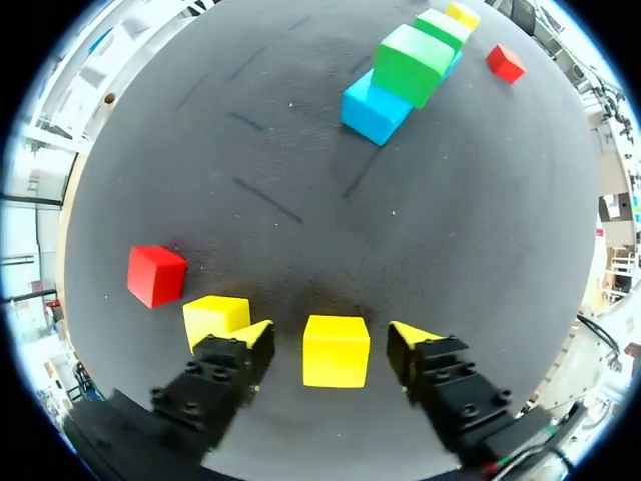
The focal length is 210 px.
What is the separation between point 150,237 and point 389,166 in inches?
6.81

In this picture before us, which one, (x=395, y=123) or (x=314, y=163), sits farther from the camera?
(x=314, y=163)

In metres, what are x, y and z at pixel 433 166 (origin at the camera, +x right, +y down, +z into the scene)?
(0.064, -0.048, 0.113)

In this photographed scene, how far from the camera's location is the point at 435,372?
0.06 meters

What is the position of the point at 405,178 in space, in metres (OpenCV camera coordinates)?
(0.044, -0.038, 0.113)

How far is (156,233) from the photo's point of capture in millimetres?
115

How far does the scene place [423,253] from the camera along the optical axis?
0.373ft

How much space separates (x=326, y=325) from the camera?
0.327 feet

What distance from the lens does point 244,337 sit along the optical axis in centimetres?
8.2

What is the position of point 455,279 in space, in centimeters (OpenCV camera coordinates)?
(7.8, 2.1, 11.3)

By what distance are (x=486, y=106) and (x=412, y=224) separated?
135mm

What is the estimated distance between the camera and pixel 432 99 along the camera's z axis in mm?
112

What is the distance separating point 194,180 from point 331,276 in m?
0.11

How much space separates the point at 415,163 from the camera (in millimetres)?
113

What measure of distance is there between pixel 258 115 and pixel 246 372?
14.4 cm

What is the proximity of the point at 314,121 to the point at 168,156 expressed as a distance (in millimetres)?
113

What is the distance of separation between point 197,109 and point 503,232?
24.5 cm

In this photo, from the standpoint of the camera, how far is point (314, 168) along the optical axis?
114 mm

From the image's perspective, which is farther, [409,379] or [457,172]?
[457,172]

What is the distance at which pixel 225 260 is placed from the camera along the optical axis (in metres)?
0.12
